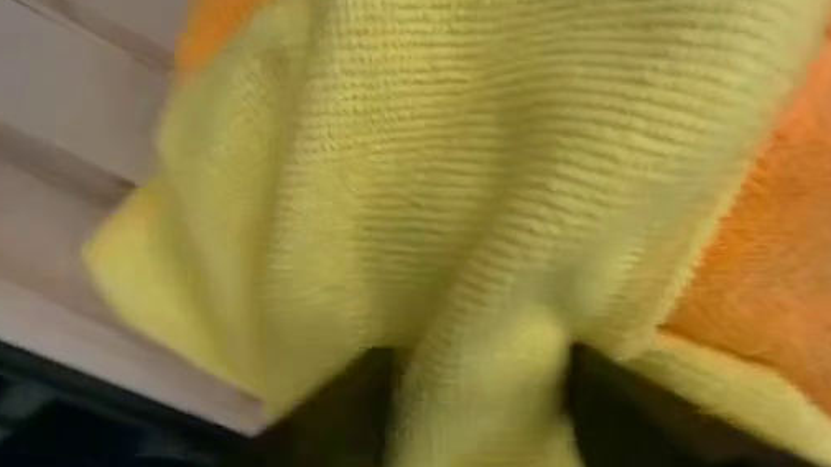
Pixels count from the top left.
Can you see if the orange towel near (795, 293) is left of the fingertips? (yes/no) no
